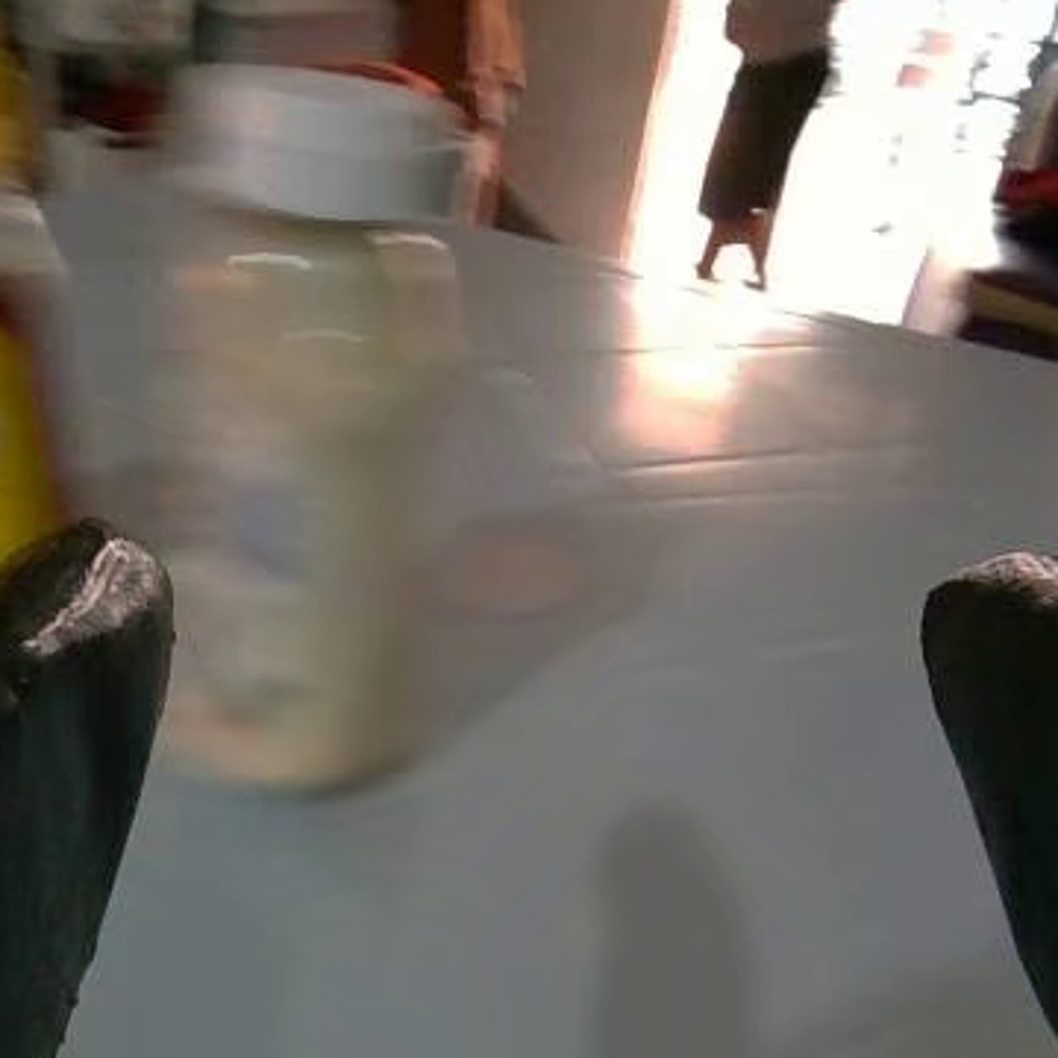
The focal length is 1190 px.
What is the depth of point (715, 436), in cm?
48.7
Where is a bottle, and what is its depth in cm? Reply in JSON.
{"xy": [321, 324], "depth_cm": 20.8}
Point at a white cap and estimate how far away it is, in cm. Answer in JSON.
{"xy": [301, 142], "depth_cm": 19.7}
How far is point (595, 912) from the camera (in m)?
0.24
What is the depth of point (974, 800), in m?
0.10
